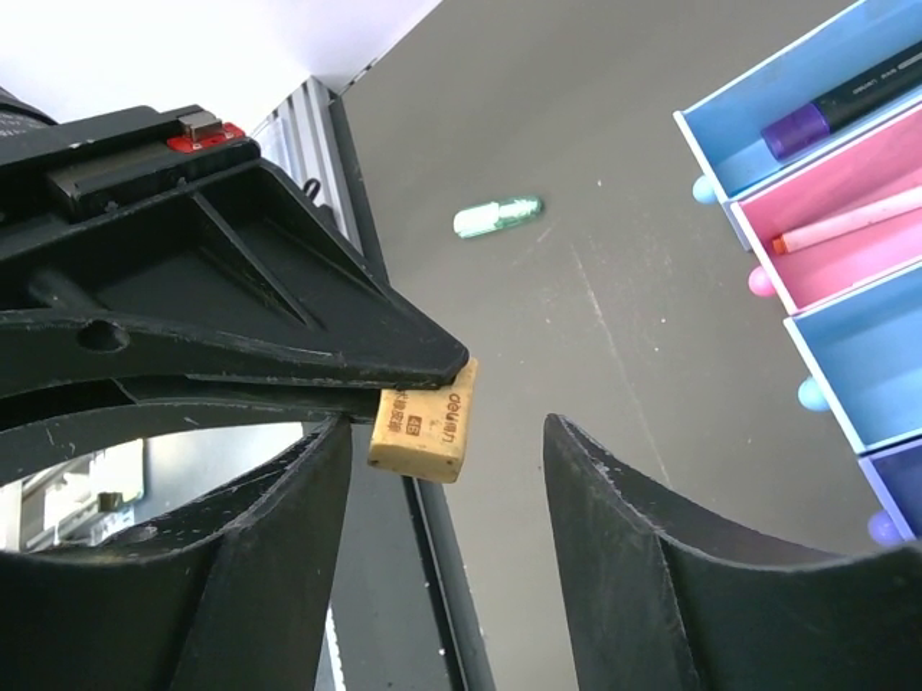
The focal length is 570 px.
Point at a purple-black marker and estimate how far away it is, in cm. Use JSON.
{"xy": [891, 78], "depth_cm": 34.0}
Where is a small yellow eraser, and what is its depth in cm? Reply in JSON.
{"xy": [421, 425], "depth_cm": 13.2}
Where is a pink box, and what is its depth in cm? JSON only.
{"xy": [879, 166], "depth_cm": 32.1}
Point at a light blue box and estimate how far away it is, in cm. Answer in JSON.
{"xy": [722, 128], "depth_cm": 37.1}
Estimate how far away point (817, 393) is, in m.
0.30
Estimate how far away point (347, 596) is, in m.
0.53
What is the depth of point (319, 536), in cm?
11.2
